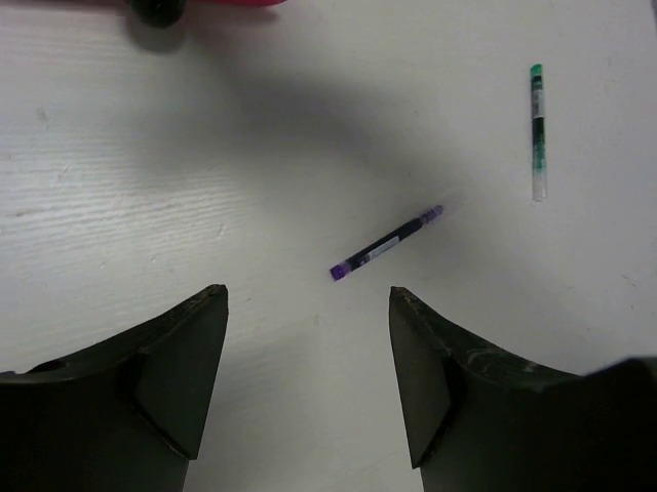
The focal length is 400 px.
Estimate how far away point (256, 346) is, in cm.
24.5
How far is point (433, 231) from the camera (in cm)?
32.6
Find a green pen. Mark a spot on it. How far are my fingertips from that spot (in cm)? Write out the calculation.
Where the fingertips would meet: pixel (306, 295), depth ≈ 14.9 cm
Green pen: pixel (539, 166), depth ≈ 39.5 cm
Ahead = object depth - fingertip depth = 39.5 - 14.9 = 24.6 cm
Right of the fingertips ≈ 22.1 cm
Down from the fingertips ≈ -9.9 cm
Total distance = √(ahead² + right² + down²) = √(24.6² + 22.1² + (-9.9)²) = 34.5 cm
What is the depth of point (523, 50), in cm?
41.0
